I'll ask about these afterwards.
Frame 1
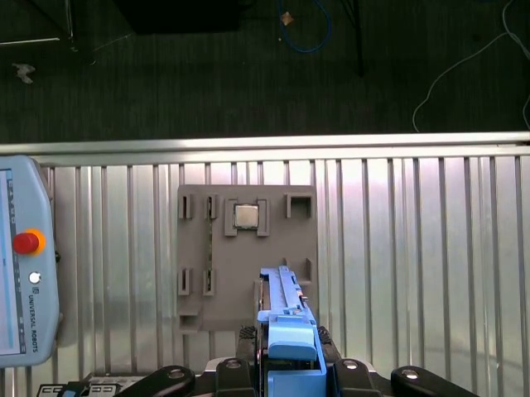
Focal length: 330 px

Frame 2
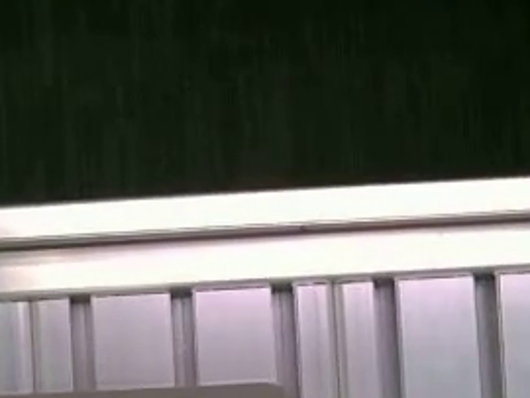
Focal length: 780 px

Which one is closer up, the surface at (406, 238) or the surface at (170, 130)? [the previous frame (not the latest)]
The surface at (406, 238)

